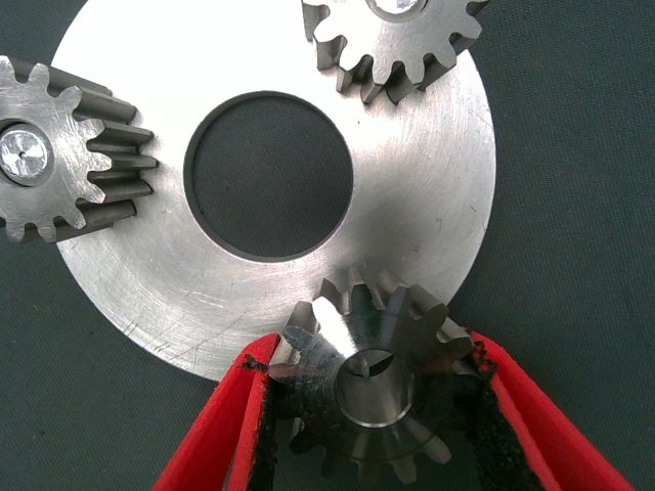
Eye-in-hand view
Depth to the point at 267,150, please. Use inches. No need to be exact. ~5 inches
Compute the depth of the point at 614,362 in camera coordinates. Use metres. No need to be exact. ~0.14 metres
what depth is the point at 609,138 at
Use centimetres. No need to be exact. ~13 centimetres
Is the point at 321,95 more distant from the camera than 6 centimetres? yep
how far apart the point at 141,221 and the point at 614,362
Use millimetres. ~170 millimetres
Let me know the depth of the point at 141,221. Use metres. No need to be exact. ~0.12 metres
